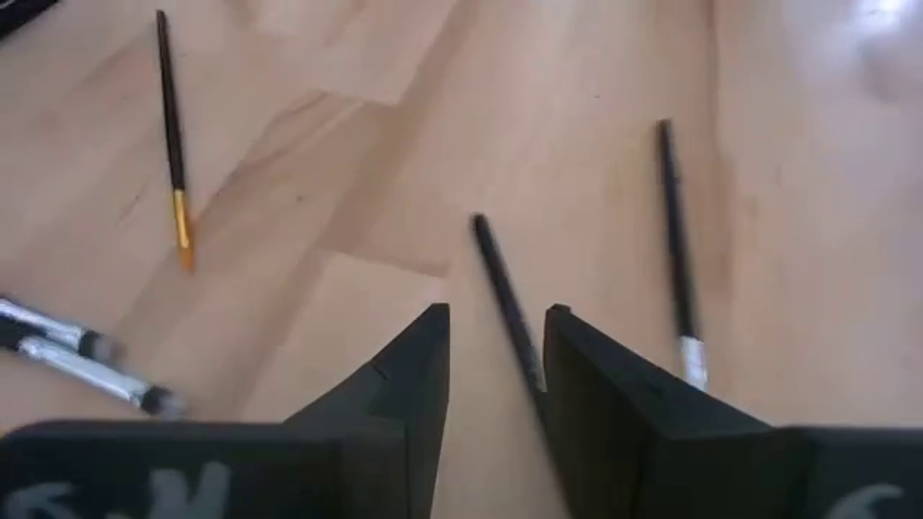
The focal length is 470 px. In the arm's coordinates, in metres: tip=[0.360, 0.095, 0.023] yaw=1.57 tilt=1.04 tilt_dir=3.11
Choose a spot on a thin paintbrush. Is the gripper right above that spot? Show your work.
Thin paintbrush: pixel (170, 110)
Spot straight below the gripper: (490, 395)
Error right in the image ≈ -0.131 m
Error up in the image ≈ 0.119 m
Image right, in the arm's axes = (cos(yaw), sin(yaw)) = (cos(1.57), sin(1.57)) = (0.001, 1.000)
Image up, in the arm's axes = (-sin(yaw), cos(yaw)) = (-1.000, 0.001)
Move = error right × image right + error up × image up = -0.131 × (0.001, 1.000) + 0.119 × (-1.000, 0.001) = (-0.119, -0.131) m
Goal = tip + move = (0.360, 0.095) + (-0.119, -0.131) = (0.241, -0.036) m
Length of the move = √((-0.119)² + (-0.131)²) = 0.177 m
Lined up (within 0.02 m)? 0.177 ≥ 0.02, so no
